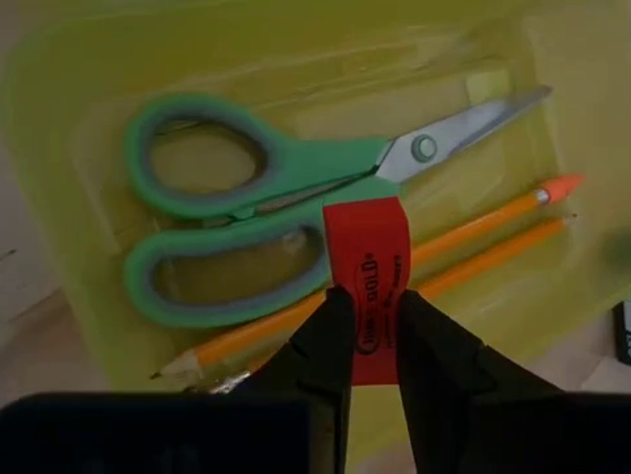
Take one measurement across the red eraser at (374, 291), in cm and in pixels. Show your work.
Physical size ≈ 4.6 cm
Edges: (363, 200), (387, 384)
Size in pixels = √((387 - 363)² + (384 - 200)²) = 186 px
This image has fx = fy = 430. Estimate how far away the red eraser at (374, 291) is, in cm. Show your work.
Distance = focal length · physical size / size in pixels = 430 · 4.6 / 186 = 10.6 cm
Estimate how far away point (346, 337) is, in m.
0.08
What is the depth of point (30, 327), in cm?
12.5
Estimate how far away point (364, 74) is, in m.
0.16
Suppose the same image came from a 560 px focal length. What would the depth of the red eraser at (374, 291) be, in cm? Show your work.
Distance = focal length · physical size / size in pixels = 560 · 4.6 / 186 = 13.8 cm
